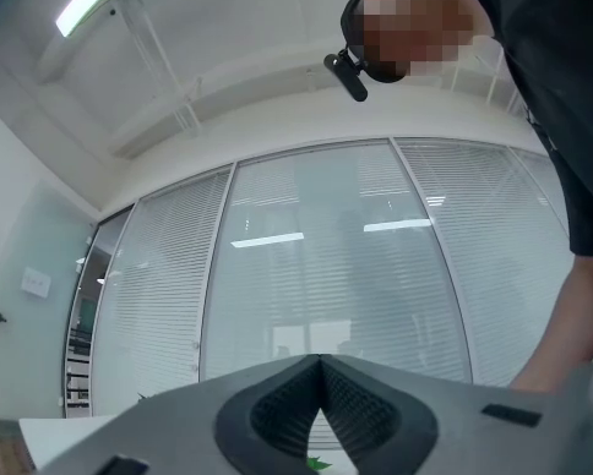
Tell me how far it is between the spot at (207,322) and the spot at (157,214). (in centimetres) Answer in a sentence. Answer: As the crow flies, the spot at (207,322) to the spot at (157,214) is 100.1cm.
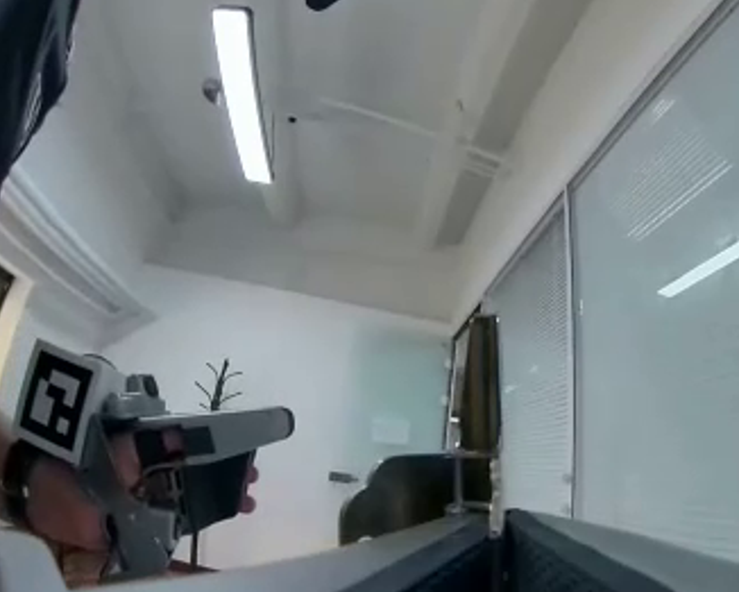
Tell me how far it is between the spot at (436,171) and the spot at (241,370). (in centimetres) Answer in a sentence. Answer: As the crow flies, the spot at (436,171) to the spot at (241,370) is 218.1cm.
